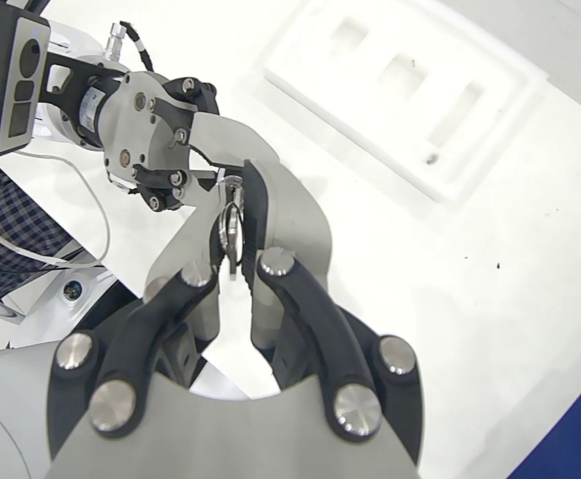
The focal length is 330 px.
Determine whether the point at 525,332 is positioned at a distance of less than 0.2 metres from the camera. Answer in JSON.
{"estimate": false}

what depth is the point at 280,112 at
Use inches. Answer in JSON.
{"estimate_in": 18.0}

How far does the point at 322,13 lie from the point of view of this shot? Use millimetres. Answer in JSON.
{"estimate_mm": 411}

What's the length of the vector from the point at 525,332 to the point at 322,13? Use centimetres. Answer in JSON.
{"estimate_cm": 51.9}

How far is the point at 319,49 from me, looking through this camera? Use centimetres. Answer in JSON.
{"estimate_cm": 41.8}

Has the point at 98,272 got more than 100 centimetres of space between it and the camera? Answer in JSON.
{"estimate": false}

